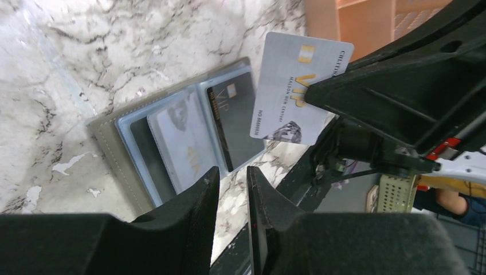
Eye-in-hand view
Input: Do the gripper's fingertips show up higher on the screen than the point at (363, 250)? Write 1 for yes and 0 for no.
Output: 1
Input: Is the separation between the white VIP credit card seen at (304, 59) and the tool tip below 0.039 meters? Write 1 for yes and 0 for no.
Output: 0
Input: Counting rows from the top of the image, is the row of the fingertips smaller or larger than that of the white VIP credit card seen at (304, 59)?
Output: larger
